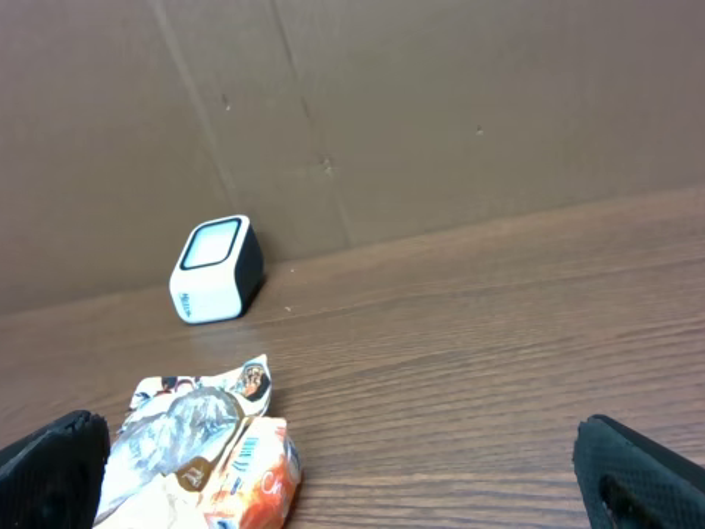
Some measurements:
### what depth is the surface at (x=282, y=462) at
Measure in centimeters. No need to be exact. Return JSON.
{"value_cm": 30}

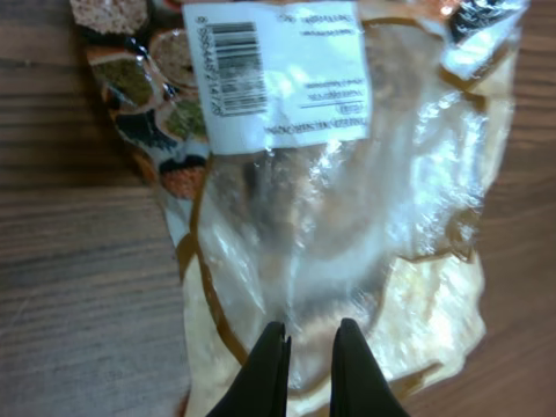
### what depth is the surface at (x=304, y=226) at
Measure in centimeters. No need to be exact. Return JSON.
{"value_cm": 13}

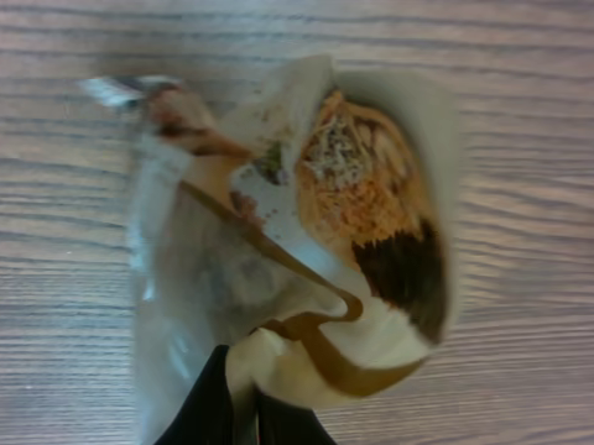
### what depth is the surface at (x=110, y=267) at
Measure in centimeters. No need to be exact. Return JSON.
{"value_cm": 17}

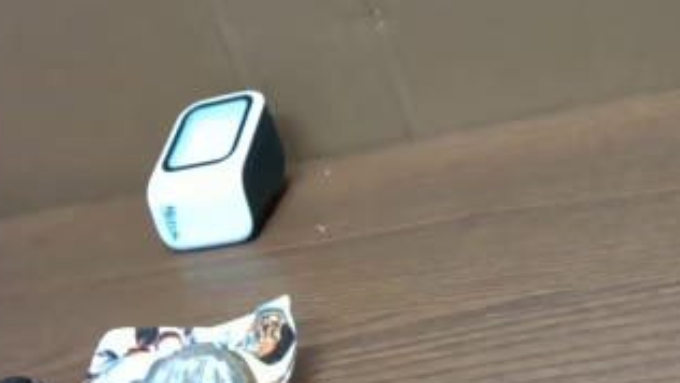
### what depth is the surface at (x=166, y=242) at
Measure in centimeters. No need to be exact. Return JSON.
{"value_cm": 60}

